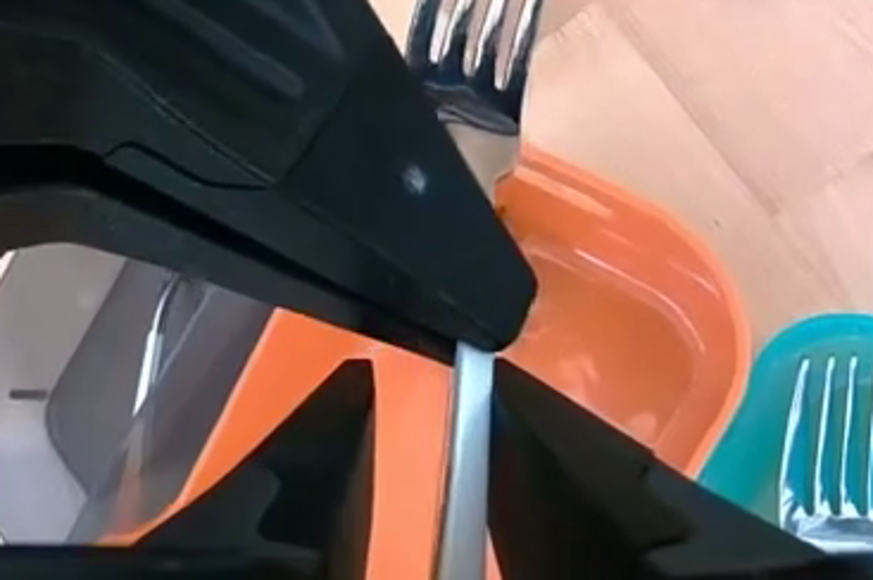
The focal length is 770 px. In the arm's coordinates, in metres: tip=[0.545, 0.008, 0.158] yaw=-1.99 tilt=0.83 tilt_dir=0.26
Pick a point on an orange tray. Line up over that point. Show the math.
Orange tray: at (636, 343)
Where the gripper would land: (674, 426)
Gap right in the image ≈ -0.010 m
Gap up in the image ≈ 0.026 m
Image right, in the arm's axes = (cos(yaw), sin(yaw)) = (cos(-1.99), sin(-1.99)) = (-0.407, -0.913)
Image up, in the arm's axes = (-sin(yaw), cos(yaw)) = (0.913, -0.407)
Move = gap right × image right + gap up × image up = -0.010 × (-0.407, -0.913) + 0.026 × (0.913, -0.407) = (0.028, -0.001) m
Target = tip + move = (0.545, 0.008) + (0.028, -0.001) = (0.573, 0.007) m
Distance to move = √(0.028² + (-0.001)²) = 0.028 m
Lined up before the move (within 0.02 m)? 0.028 ≥ 0.02, so no
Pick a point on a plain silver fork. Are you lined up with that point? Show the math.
Plain silver fork: at (476, 89)
Where the gripper would land: (674, 426)
Gap right in the image ≈ 0.012 m (measured in the arm's xy plane; from this camera angle, the point appears left of the landing spot)
Gap up in the image ≈ 0.042 m
Image right, in the arm's axes = (cos(yaw), sin(yaw)) = (cos(-1.99), sin(-1.99)) = (-0.407, -0.913)
Image up, in the arm's axes = (-sin(yaw), cos(yaw)) = (0.913, -0.407)
Move = gap right × image right + gap up × image up = 0.012 × (-0.407, -0.913) + 0.042 × (0.913, -0.407) = (0.033, -0.028) m
Target = tip + move = (0.545, 0.008) + (0.033, -0.028) = (0.578, -0.020) m
Distance to move = √(0.033² + (-0.028)²) = 0.043 m
Lined up (within 0.02 m)? 0.043 ≥ 0.02, so no
